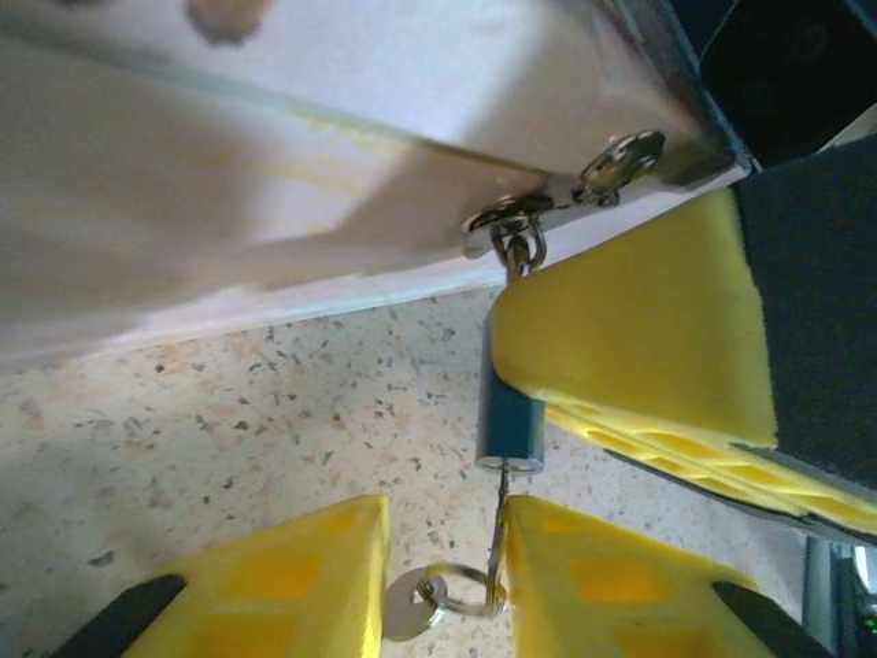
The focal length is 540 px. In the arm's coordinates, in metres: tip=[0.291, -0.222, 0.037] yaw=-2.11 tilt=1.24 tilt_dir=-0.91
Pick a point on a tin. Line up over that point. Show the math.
Tin: at (343, 122)
Spot straight below the gripper: (445, 524)
Offset right in the image ≈ -0.057 m
Offset up in the image ≈ 0.014 m
Image right, in the arm's axes = (cos(yaw), sin(yaw)) = (cos(-2.11), sin(-2.11)) = (-0.513, -0.858)
Image up, in the arm's axes = (-sin(yaw), cos(yaw)) = (0.858, -0.513)
Move = offset right × image right + offset up × image up = -0.057 × (-0.513, -0.858) + 0.014 × (0.858, -0.513) = (0.041, 0.042) m
New position = tip + move = (0.291, -0.222) + (0.041, 0.042) = (0.332, -0.180) m
Distance to move = √(0.041² + 0.042²) = 0.059 m
Lined up already (within 0.02 m)? 0.059 ≥ 0.02, so no
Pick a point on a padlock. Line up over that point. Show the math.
Padlock: at (510, 417)
Spot straight below the gripper: (445, 524)
Offset right in the image ≈ -0.009 m, ignoring height (the point only appears right of the landing spot because of the viewpoint)
Offset up in the image ≈ 0.011 m
Image right, in the arm's axes = (cos(yaw), sin(yaw)) = (cos(-2.11), sin(-2.11)) = (-0.513, -0.858)
Image up, in the arm's axes = (-sin(yaw), cos(yaw)) = (0.858, -0.513)
Move = offset right × image right + offset up × image up = -0.009 × (-0.513, -0.858) + 0.011 × (0.858, -0.513) = (0.014, 0.002) m
New position = tip + move = (0.291, -0.222) + (0.014, 0.002) = (0.305, -0.220) m
Distance to move = √(0.014² + 0.002²) = 0.014 m
Lined up already (within 0.02 m)? 0.014 < 0.02, so yes
